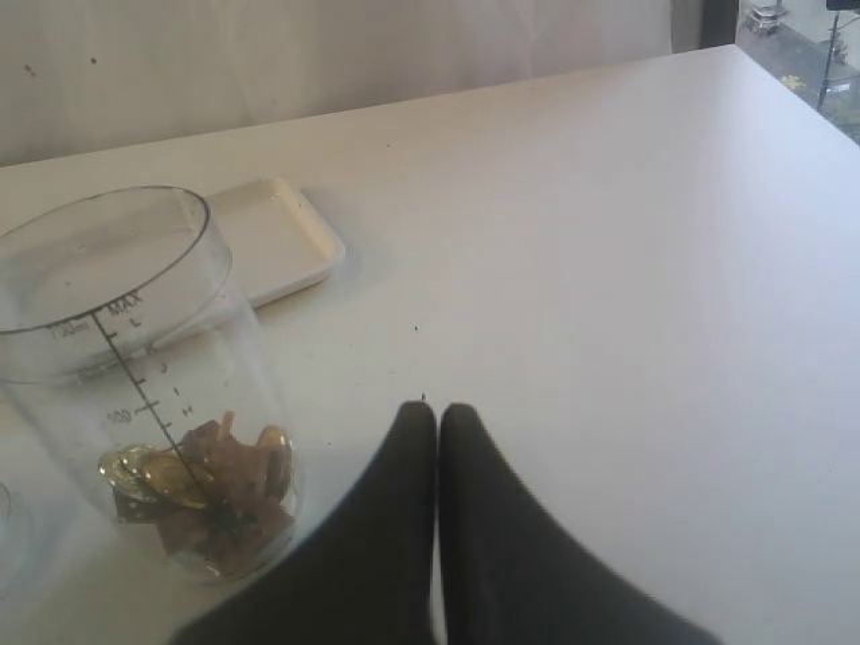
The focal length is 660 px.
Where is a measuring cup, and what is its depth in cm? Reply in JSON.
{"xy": [132, 366], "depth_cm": 20.5}
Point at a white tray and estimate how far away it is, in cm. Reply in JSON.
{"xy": [285, 247], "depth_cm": 51.1}
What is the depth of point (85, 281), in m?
0.255
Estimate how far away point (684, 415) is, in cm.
32.4
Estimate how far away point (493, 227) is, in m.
0.491
